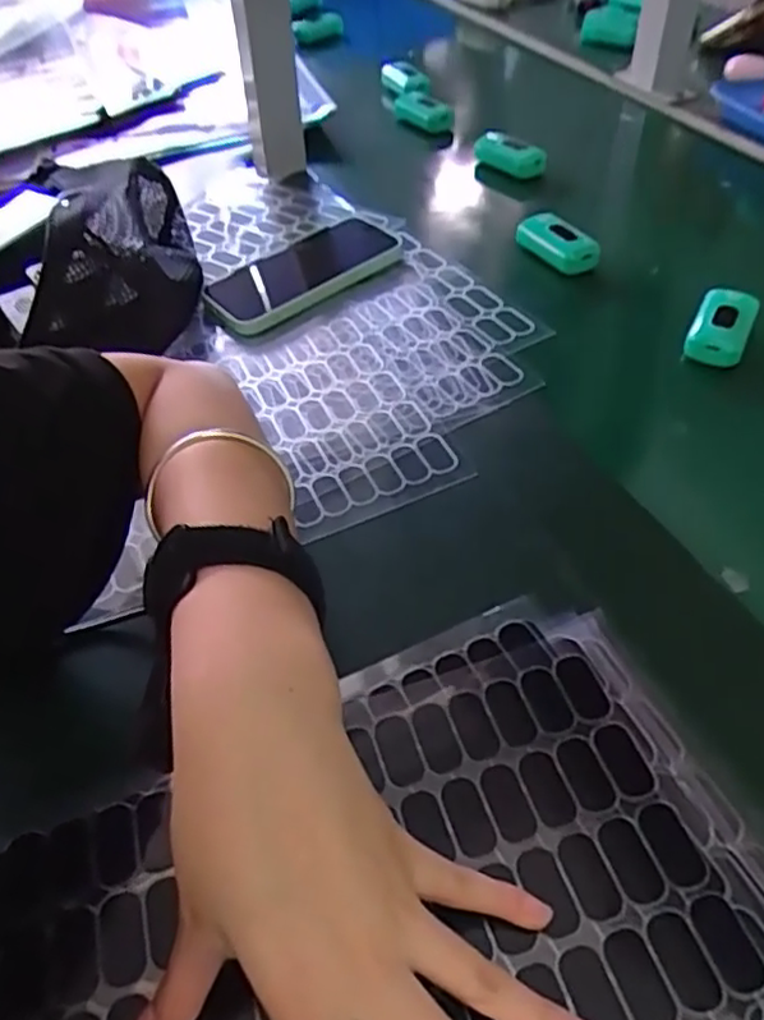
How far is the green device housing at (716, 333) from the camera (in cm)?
53.2
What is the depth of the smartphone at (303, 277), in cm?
60.1
